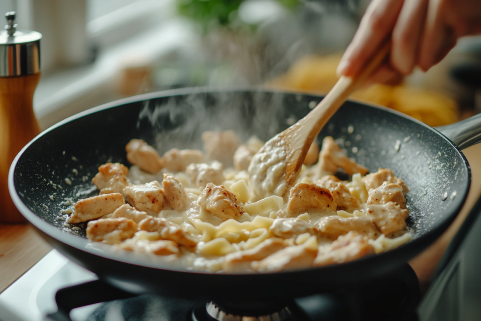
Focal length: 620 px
Which is nearer to us in this shot, the browned chicken piece seen at (x=252, y=255) or the wooden spoon? Use a full sentence. -> For the browned chicken piece seen at (x=252, y=255) versus the wooden spoon, closer to the camera is the browned chicken piece.
Is distance camera to the pan rim smaller than 78 centimeters? (yes/no) -> Yes.
what depth is the spot at (x=470, y=137) at
Use a full sentence. -> Along the camera's viewing axis, the spot at (x=470, y=137) is 43.1 centimeters out.
Tell me the distance from the viewpoint to the spot at (x=277, y=264). Use a full sentence. -> The range from the camera to the spot at (x=277, y=264) is 33.1 centimeters.
how much farther is the spot at (x=391, y=46) compared to the spot at (x=234, y=212)
Use a full sentence. -> The additional distance from the camera to the spot at (x=391, y=46), beyond the spot at (x=234, y=212), is 8.2 centimeters.
